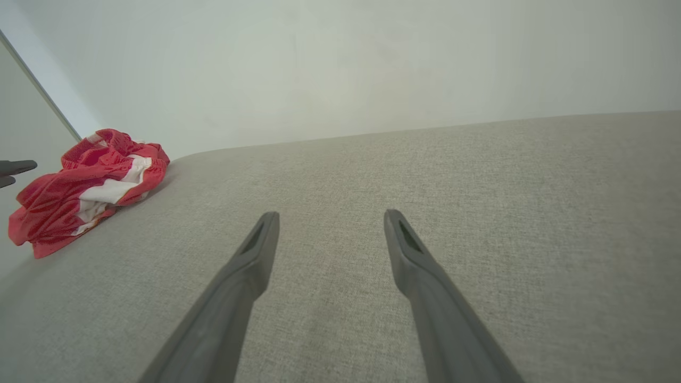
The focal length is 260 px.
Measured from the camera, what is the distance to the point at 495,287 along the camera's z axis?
135 mm

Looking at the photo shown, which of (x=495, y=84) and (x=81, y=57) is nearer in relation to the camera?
(x=495, y=84)

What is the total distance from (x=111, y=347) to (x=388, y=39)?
1.739ft

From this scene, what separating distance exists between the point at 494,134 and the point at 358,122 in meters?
0.32

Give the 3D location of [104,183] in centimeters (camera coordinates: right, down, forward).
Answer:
(-32.1, -3.8, 33.9)

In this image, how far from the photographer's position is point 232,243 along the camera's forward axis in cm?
22.3

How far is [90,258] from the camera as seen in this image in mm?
275

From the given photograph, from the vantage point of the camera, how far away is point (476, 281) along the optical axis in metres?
0.14

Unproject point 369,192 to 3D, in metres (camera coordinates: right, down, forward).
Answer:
(0.024, -0.018, 0.231)

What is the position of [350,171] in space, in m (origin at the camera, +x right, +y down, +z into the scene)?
(0.009, -0.043, 0.275)

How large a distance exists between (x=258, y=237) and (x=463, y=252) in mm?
121

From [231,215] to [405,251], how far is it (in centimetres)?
21.6

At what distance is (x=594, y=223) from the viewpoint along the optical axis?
0.483 feet

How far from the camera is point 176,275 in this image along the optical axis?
0.21 metres

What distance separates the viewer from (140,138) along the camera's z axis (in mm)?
853

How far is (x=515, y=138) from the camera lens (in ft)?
0.83

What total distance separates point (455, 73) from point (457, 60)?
20 millimetres

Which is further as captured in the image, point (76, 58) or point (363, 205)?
point (76, 58)

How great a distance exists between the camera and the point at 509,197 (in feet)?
0.60

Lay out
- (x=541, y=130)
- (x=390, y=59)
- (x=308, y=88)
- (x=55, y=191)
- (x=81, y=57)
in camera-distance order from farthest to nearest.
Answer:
(x=81, y=57)
(x=308, y=88)
(x=390, y=59)
(x=55, y=191)
(x=541, y=130)

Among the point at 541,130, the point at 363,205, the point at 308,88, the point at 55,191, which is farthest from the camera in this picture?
the point at 308,88

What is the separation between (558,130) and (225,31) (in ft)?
2.02

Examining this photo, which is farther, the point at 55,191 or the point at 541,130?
the point at 55,191
